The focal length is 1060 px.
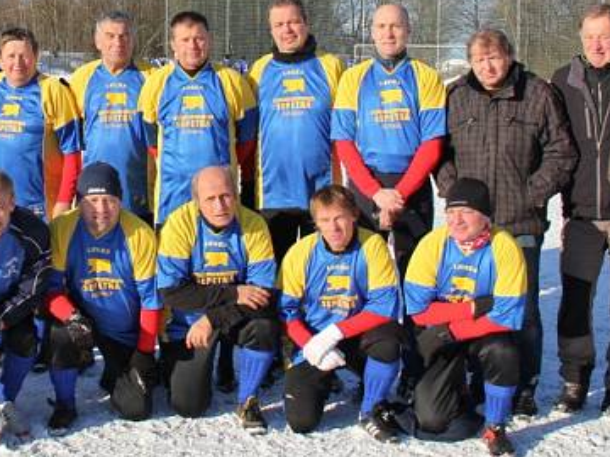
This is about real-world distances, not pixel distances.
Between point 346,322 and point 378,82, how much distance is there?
1.26 metres

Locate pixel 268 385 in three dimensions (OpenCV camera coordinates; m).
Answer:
(-0.18, 0.77, 5.20)

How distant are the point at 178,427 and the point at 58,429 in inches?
20.4

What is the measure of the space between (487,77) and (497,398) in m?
1.42

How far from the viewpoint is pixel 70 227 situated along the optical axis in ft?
15.6

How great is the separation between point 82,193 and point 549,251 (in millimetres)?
5227

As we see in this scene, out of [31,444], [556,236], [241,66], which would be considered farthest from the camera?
[241,66]

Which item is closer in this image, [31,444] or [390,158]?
[31,444]

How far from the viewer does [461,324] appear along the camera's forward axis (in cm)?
455

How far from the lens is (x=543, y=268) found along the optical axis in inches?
325

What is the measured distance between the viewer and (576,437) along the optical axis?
180 inches

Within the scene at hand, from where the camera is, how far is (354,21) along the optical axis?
39.0 meters

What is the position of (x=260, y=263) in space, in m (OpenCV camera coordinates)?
(-0.20, 0.15, 4.73)

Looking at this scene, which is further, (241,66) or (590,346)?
(241,66)

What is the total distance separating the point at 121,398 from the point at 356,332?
3.50 ft

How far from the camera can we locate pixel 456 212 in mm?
4504

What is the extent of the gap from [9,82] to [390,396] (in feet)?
8.45

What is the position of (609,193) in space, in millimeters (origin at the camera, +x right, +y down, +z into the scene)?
(1321, -153, 4866)

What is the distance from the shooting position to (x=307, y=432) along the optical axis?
452 cm

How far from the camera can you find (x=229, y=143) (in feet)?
17.7

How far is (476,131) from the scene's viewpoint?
488 centimetres

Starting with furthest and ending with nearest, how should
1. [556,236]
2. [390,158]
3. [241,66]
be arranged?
1. [241,66]
2. [556,236]
3. [390,158]

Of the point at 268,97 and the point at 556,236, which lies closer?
the point at 268,97
